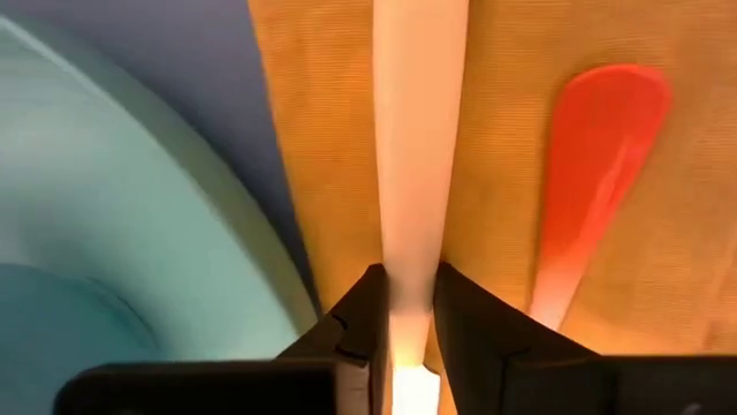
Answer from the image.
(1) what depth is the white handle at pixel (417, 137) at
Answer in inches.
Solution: ~3.3 in.
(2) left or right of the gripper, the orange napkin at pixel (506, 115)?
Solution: Right.
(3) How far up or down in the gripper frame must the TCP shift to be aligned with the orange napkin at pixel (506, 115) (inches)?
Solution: 1.8 in up.
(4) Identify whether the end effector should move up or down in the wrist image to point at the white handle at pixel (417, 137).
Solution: Up.
